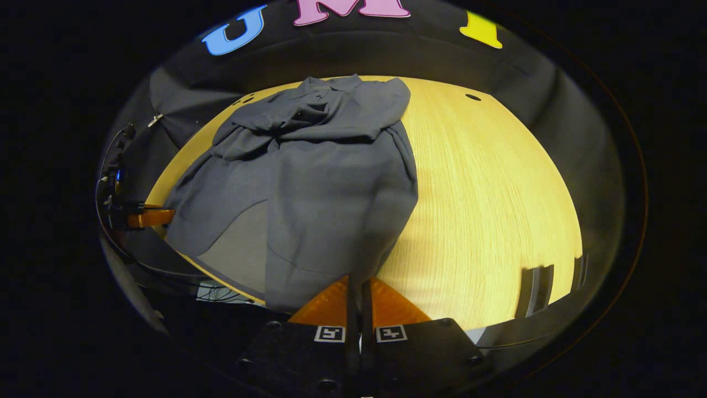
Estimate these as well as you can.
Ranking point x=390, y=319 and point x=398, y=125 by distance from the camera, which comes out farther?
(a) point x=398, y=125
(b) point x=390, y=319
a
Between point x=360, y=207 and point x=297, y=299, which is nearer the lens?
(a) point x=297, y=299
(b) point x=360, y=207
a
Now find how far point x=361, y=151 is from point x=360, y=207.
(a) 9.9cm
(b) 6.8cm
a
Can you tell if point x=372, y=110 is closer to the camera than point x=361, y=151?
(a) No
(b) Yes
a
